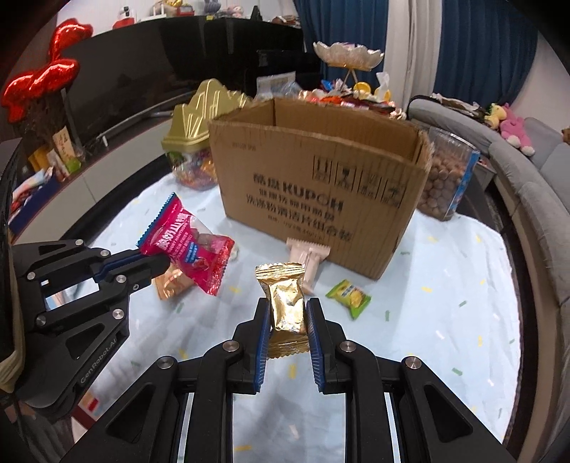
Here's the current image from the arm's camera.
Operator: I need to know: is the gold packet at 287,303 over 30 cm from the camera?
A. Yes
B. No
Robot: B
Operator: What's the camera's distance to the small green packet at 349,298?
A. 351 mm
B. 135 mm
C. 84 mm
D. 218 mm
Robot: D
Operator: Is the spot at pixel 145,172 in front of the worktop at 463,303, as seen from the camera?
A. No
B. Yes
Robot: A
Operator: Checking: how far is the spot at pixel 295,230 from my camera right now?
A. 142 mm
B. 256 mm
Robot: B
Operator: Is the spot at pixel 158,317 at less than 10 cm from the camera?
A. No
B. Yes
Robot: A
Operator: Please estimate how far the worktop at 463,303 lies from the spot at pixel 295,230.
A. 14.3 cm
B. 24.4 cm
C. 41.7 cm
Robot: B
